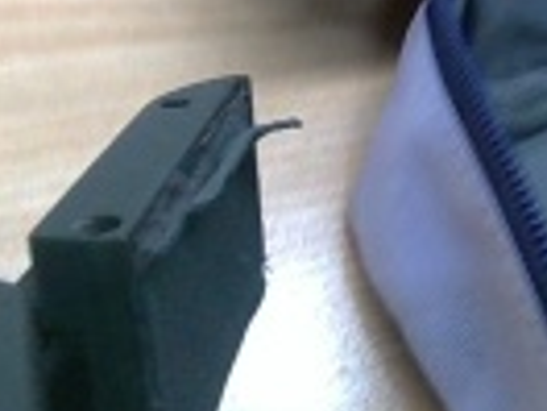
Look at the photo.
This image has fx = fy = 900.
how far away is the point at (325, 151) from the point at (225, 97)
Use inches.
Estimated: 3.0 inches.
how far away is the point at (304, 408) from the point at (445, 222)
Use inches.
Estimated: 1.4 inches.
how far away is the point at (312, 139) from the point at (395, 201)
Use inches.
Estimated: 1.2 inches.
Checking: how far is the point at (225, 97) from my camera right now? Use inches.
3.5 inches from the camera.
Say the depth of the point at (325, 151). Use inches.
I'd say 6.4 inches.
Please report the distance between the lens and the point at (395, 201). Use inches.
The point at (395, 201) sits about 5.5 inches away.
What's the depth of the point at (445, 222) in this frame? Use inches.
5.0 inches.
